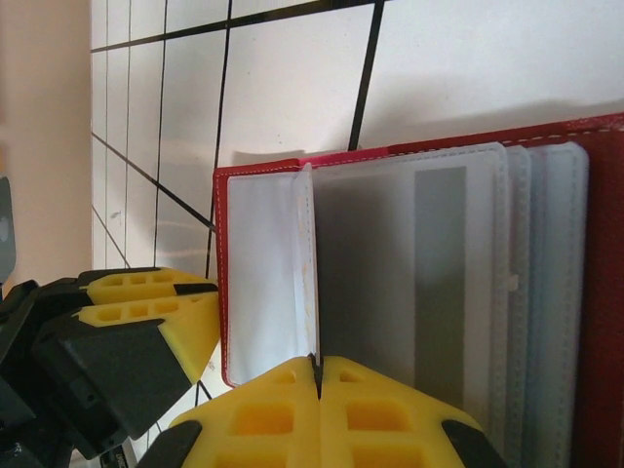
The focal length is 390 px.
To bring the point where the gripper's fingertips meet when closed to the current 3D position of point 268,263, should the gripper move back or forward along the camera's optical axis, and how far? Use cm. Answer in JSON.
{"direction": "forward", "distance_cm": 5.2}

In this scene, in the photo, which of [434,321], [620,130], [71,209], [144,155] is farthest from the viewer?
[71,209]

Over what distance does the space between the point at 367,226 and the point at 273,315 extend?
60 mm

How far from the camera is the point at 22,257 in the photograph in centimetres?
57.3

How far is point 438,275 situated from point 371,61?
0.065 meters

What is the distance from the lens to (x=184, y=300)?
17.9cm

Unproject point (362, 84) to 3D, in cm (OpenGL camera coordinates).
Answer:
(1.5, 4.6, -11.4)

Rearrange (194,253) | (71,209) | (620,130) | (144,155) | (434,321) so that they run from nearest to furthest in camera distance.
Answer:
1. (620,130)
2. (434,321)
3. (194,253)
4. (144,155)
5. (71,209)

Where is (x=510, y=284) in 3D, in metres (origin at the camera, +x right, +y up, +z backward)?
(0.039, -0.009, -0.076)

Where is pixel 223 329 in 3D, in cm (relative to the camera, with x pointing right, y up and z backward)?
(-4.0, -4.2, -17.7)

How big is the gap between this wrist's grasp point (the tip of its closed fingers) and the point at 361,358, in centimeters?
1.8

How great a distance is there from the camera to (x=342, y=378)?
0.080m

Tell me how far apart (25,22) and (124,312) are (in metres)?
0.531

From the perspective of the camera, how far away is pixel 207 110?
0.205 meters

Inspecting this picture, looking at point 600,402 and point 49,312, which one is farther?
point 49,312

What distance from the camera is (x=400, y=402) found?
6.9cm

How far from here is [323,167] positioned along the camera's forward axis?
11.9cm

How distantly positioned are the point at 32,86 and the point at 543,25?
63.0 centimetres

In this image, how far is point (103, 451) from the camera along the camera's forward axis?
0.550 feet

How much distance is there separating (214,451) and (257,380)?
0.021 metres

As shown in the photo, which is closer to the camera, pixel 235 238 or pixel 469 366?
pixel 469 366

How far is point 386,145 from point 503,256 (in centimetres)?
4.7

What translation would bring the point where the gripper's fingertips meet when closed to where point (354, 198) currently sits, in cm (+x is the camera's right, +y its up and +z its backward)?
(1.0, 4.5, -1.3)

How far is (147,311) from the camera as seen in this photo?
0.172 metres

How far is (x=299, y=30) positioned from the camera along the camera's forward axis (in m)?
0.137

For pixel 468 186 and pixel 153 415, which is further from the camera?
pixel 153 415

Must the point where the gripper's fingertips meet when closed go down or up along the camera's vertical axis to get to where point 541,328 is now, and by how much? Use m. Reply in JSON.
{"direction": "up", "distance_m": 0.017}
